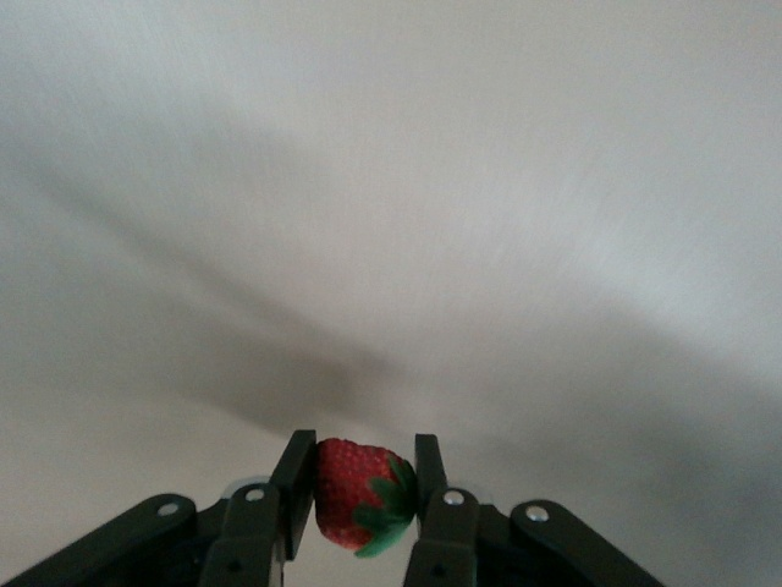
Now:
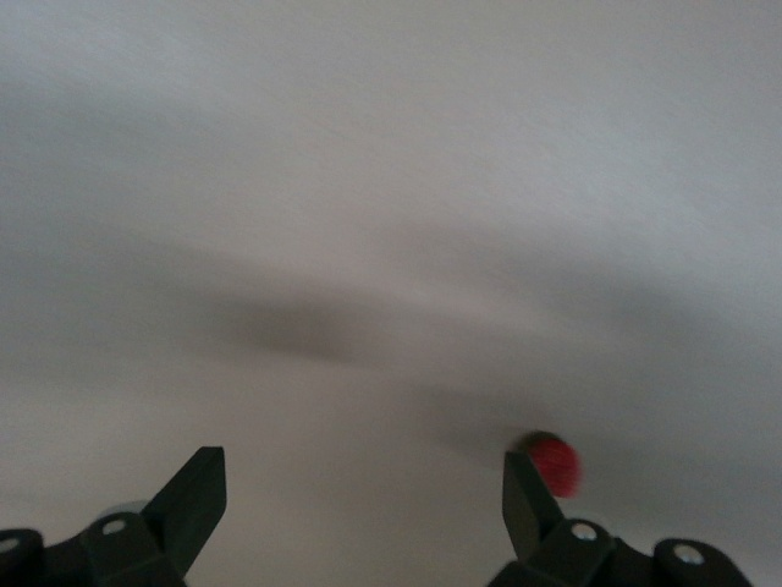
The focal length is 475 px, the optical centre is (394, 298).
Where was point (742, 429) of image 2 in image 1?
[655, 467]
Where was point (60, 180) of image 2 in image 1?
out of view
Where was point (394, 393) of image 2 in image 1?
[184, 307]
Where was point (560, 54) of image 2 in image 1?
out of view
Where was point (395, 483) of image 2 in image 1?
[168, 444]
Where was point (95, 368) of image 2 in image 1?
out of view
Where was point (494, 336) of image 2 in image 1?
[336, 256]
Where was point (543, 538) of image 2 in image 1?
on the gripper
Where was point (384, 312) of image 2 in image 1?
[186, 184]
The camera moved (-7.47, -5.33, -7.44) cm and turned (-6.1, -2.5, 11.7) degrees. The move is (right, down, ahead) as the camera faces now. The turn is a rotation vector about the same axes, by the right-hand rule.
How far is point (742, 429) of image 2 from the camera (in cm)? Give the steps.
In image 1: (655, 467)
Lens distortion: small
With the camera's turn undone = (655, 467) rotated by (6.1, 2.5, -11.7) degrees = (699, 358)
Parallax in y = 358 − 429 = -71 px
Pixels from centre = 358 − 298 = 60 px
Depth = (focal length × move down − pixels from centre × move ahead) ÷ parallax = (475 × (-5.33) − 60 × (-7.44)) ÷ (-71) = (-2531.75 − (-446.4)) ÷ (-71) = -2085.35 ÷ (-71) = 29.4 cm
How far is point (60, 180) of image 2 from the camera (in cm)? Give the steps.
In image 1: out of view, so can't triangulate
Depth by eye ≈ 22.3 cm
